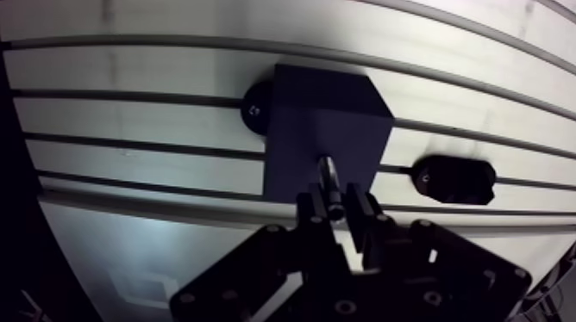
The camera is separated from the surface at (111,253) by 35.7 cm.
Looking through the camera, the surface at (399,177) is about 31.4 cm away.
In the depth comparison of the surface at (106,281) and the surface at (360,154), the closer one is the surface at (360,154).
Measured point to point, the surface at (526,284) and the surface at (111,253) are 41.1 cm apart.
In this image, the depth of the surface at (205,61) is roughly 23.9 cm.
